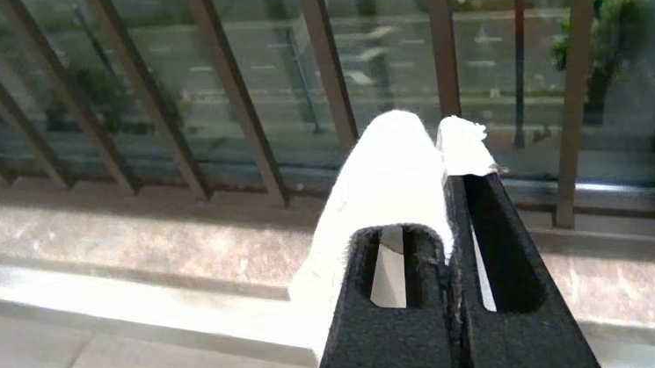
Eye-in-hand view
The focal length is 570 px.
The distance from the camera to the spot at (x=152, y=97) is 75 centimetres.
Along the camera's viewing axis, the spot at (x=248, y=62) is 68 centimetres out.
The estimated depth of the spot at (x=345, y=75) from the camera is 65 centimetres.
